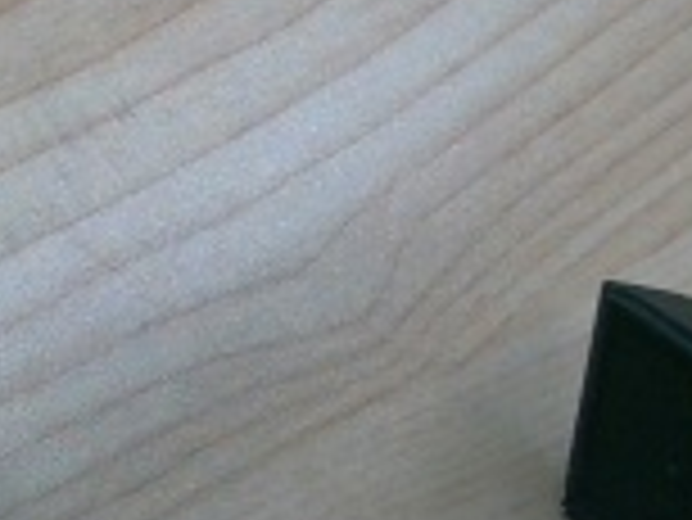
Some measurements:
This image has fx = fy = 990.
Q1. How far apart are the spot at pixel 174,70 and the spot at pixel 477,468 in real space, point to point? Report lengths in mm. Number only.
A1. 62

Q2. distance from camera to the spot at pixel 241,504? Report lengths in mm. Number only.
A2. 100

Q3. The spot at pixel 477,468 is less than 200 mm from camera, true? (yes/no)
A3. Yes.

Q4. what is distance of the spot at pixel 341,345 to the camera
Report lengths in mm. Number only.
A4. 112

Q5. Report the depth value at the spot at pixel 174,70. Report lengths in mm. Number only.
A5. 127

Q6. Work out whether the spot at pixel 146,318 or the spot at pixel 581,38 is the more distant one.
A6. spot at pixel 581,38

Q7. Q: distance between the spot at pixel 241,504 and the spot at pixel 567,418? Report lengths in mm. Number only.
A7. 37

